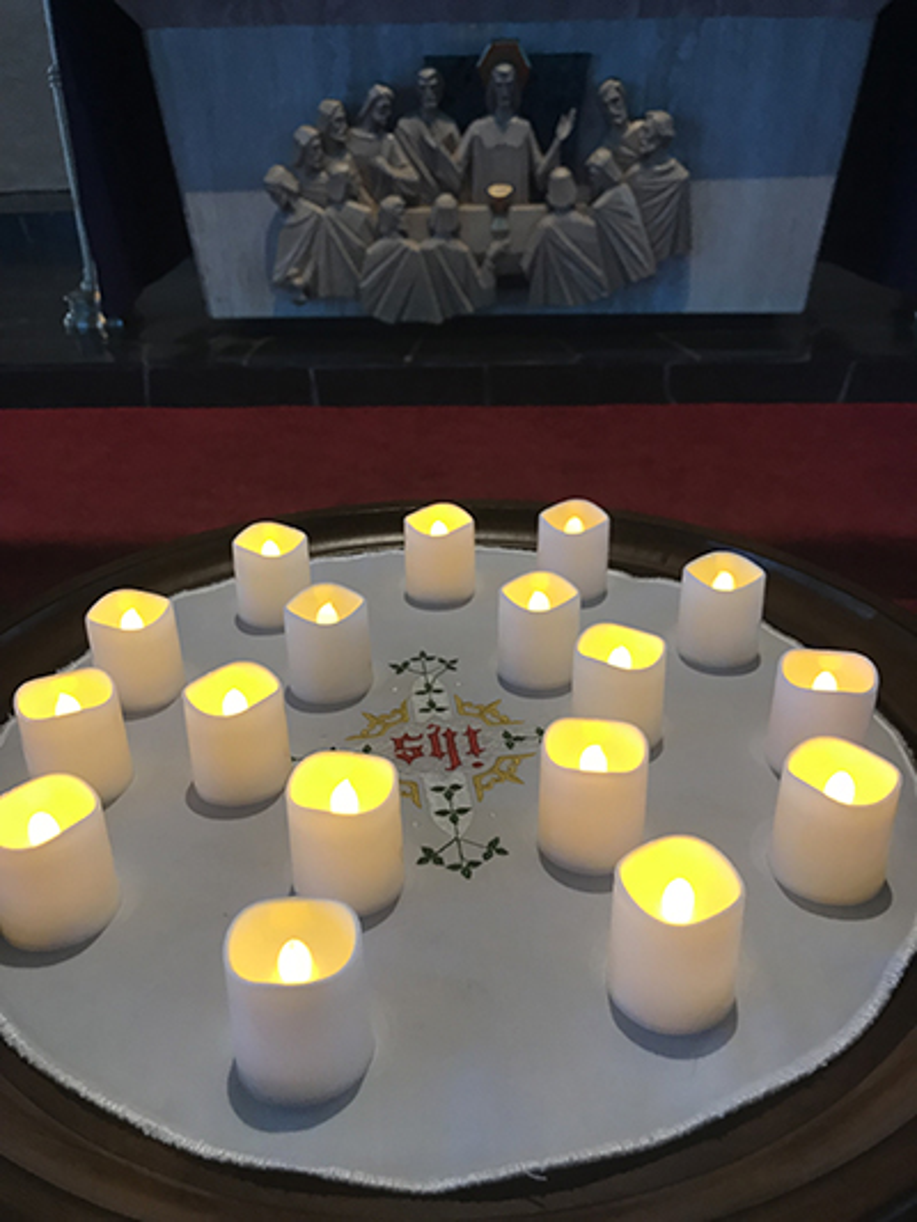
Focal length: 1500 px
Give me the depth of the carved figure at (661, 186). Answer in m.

3.72 metres

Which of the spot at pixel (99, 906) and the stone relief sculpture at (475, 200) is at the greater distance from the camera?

the stone relief sculpture at (475, 200)

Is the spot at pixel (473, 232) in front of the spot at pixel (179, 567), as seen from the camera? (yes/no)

no

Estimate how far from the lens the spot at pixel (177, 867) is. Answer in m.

1.95 metres

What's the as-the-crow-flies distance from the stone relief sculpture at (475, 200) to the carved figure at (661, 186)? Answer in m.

0.47 metres

